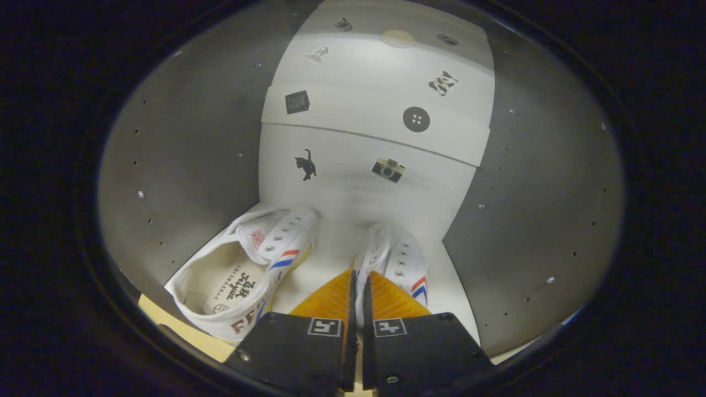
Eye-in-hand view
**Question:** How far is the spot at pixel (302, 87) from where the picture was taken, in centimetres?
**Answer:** approximately 21.6 cm

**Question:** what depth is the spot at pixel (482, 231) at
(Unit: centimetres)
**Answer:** approximately 18.4 cm

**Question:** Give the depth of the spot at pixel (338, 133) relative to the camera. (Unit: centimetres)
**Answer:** approximately 24.3 cm

